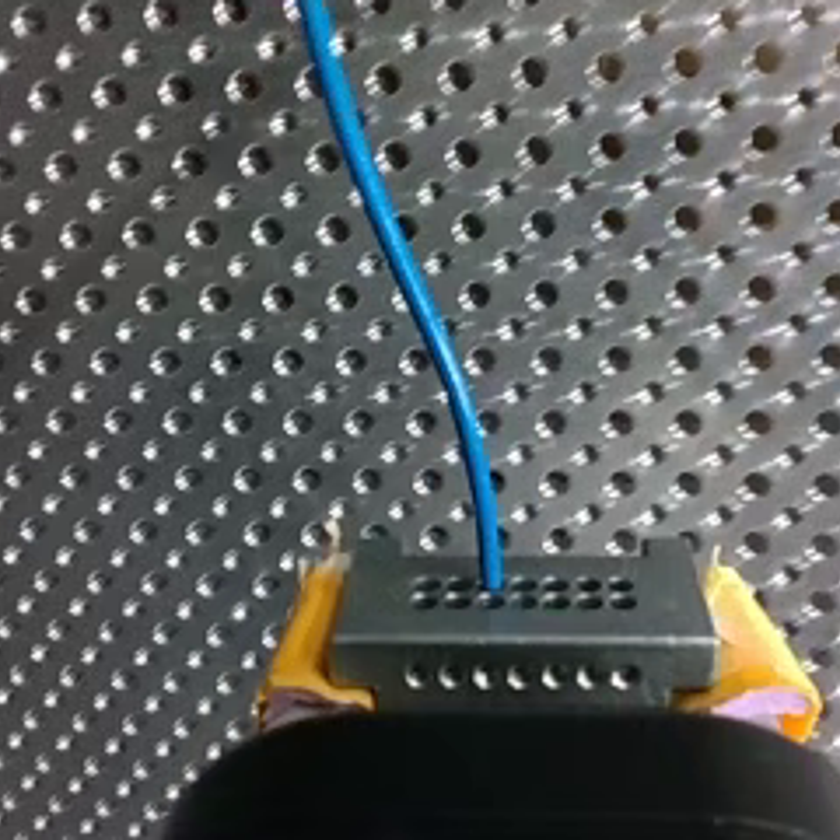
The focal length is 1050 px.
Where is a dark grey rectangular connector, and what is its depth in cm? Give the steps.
Position in the image: (593, 631)
Endpoints: (337, 624), (712, 624)
Apparent size = 712 - 337 = 375 px
Physical size ≈ 4.1 cm
Distance from the camera = focal length * physical size / apparent size = 1050 * 4.1 / 375 = 11.5 cm
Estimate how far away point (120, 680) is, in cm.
38.4
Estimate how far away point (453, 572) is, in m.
0.125
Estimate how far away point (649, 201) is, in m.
0.287
